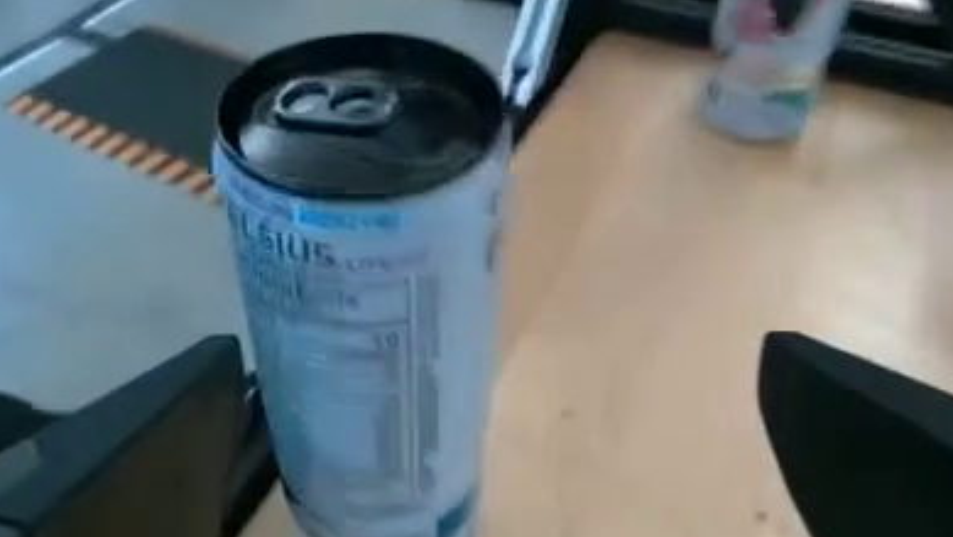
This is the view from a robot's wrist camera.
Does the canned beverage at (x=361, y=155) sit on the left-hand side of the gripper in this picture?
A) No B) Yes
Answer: B
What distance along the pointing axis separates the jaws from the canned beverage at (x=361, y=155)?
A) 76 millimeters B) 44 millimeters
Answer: B
